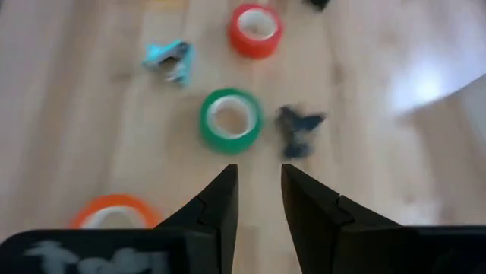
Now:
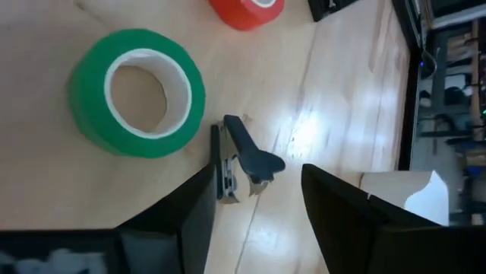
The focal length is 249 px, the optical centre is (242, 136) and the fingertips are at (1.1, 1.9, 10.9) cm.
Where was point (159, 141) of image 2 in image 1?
[244, 136]
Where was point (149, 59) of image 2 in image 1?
[223, 103]
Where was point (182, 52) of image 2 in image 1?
[235, 91]
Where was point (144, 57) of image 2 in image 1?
[220, 103]
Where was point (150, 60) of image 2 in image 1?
[223, 103]
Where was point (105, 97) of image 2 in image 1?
[210, 130]
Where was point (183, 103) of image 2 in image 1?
[246, 114]
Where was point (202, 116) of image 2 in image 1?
[262, 115]
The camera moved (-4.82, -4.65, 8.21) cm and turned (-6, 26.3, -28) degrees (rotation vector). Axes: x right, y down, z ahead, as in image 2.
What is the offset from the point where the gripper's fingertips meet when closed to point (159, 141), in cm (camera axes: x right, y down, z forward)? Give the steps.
Same point in image 1: (244, 136)
Lens distortion: small
With the camera's turn undone = (244, 136) rotated by (6, -26.3, 28) degrees = (133, 80)
Shift in y = 80 - 141 = -61 px
Pixels from centre = 80 - 136 = -56 px
Depth = (focal length * move down - pixels from centre * move ahead) / shift = (249 * (-4.65) - (-56) * 8.21) / (-61) = (-1157.85 - (-459.76)) / (-61) = -698.09 / (-61) = 11.4 cm
Right of the camera = (x - centre x) * depth / focal length = (159 - 242) * 11.4 / 249 = -3.8 cm
Down from the camera = (y - centre y) * depth / focal length = (141 - 136) * 11.4 / 249 = 0.2 cm
From the fingertips = (right, down, depth) - fingertips = (-3.8, 0.2, 11.4) - (1.1, 1.9, 10.9) = (-4.9, -1.7, 0.5) cm
Would closing now pinch that exact spot? maybe
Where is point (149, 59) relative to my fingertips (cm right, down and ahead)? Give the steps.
Same point in image 1: (223, 103)
Lens distortion: small
With the camera's turn undone = (223, 103) rotated by (6, -26.3, 28) degrees = (127, 34)
Shift in y = 34 - 59 = -25 px
Pixels from centre = 34 - 136 = -102 px
Depth = (focal length * move down - pixels from centre * move ahead) / shift = (249 * (-4.65) - (-102) * 8.21) / (-25) = (-1157.85 - (-837.42)) / (-25) = -320.43 / (-25) = 12.8 cm
Right of the camera = (x - centre x) * depth / focal length = (149 - 242) * 12.8 / 249 = -4.8 cm
Down from the camera = (y - centre y) * depth / focal length = (59 - 136) * 12.8 / 249 = -4.0 cm
From the fingertips = (right, down, depth) - fingertips = (-4.8, -4.0, 12.8) - (1.1, 1.9, 10.9) = (-5.9, -5.9, 1.9) cm
Would closing now pinch that exact spot? no
